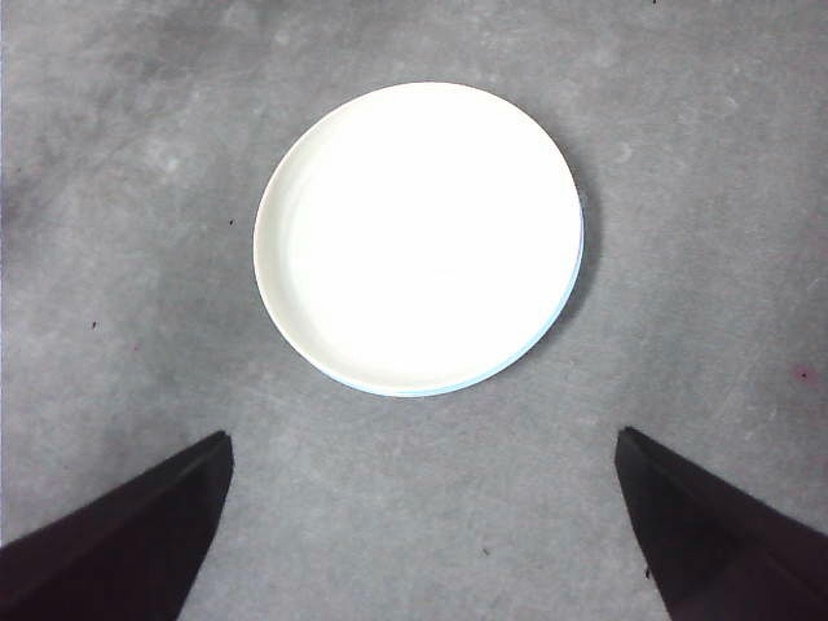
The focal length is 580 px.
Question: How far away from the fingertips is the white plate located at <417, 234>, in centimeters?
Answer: 27.2 centimetres

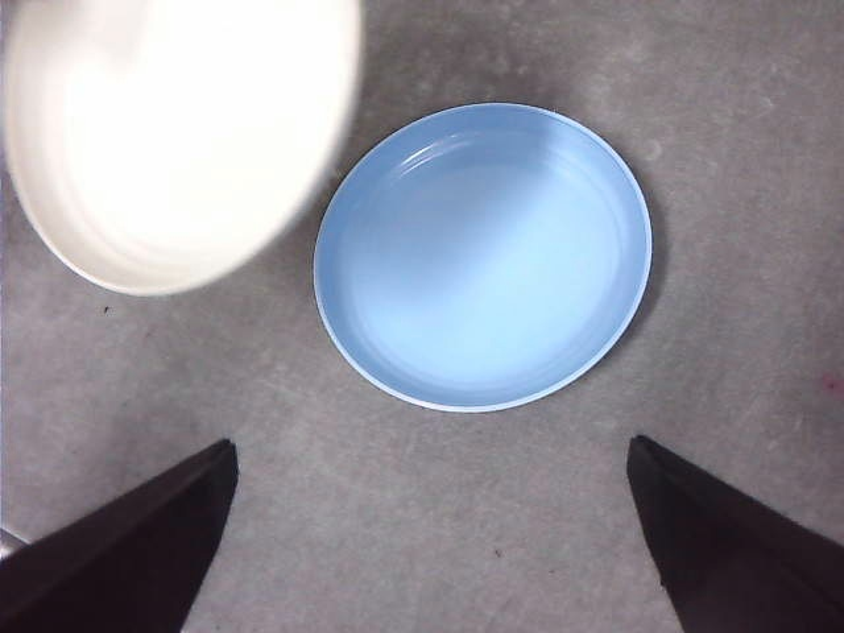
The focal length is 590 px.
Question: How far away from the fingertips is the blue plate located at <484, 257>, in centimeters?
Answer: 25.9 centimetres

